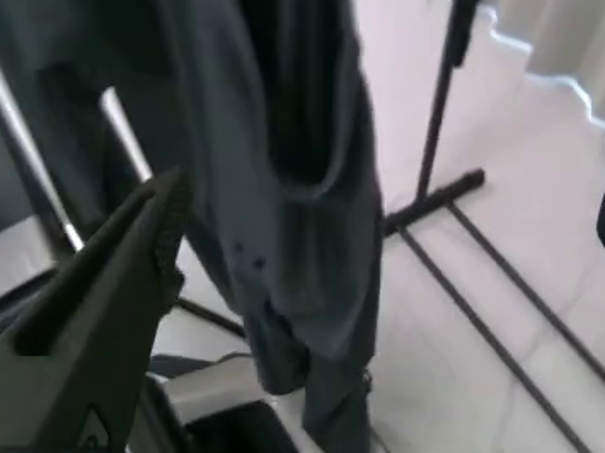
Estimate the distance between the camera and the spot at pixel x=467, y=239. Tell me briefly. I'd say 1.25 metres.
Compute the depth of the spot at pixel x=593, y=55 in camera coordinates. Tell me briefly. Roughly 1.38 metres.
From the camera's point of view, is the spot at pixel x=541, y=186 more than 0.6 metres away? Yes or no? yes
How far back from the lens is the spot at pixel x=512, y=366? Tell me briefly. 1.08 metres, roughly.
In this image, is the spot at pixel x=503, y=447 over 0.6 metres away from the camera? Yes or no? yes
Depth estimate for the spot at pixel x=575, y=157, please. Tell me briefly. About 1.36 metres from the camera.
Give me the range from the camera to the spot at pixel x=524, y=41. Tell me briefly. 1.57 metres.
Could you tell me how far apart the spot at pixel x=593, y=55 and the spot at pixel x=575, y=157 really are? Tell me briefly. 0.29 metres
